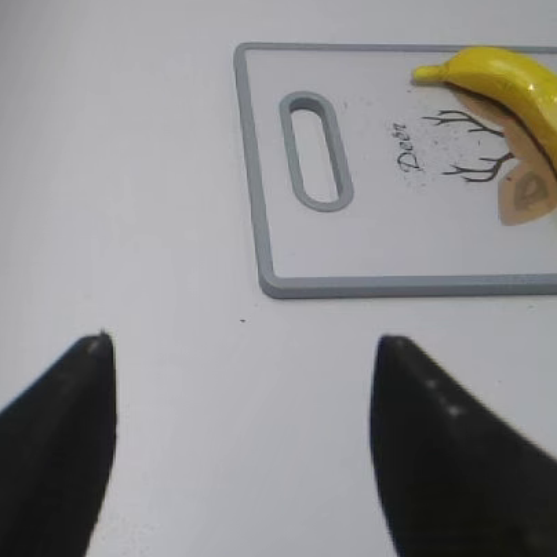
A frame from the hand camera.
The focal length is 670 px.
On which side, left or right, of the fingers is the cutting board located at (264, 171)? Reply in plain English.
Horizontally, the cutting board located at (264, 171) is offset from the gripper to the right.
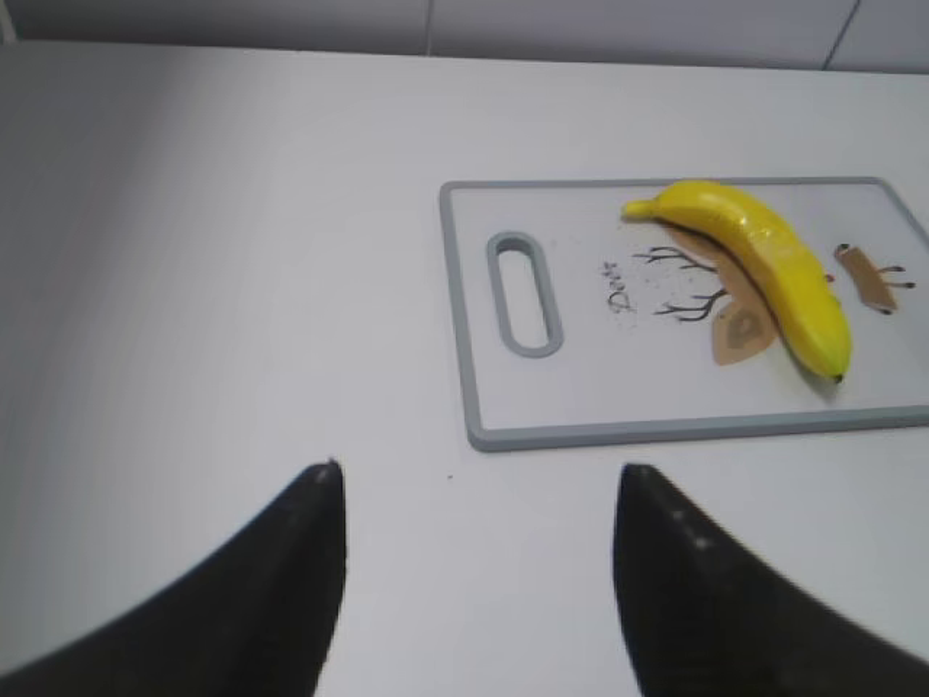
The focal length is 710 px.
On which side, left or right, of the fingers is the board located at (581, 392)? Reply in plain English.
Horizontally, the board located at (581, 392) is offset from the gripper to the right.
